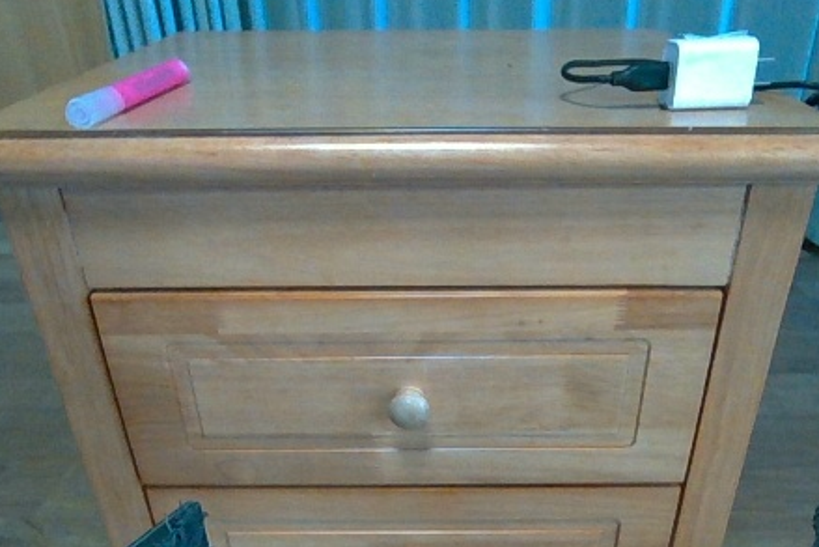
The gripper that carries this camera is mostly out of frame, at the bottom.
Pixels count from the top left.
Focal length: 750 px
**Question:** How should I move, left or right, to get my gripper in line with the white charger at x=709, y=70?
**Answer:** Pretty sure it's right.

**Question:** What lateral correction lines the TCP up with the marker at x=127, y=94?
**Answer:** From here, 18.5 cm to the left.

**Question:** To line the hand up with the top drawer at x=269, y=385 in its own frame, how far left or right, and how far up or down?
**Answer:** Shift 11.4 cm to the left and 18.2 cm down.

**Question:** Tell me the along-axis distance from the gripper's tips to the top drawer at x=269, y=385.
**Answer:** Around 32.0 cm to go.

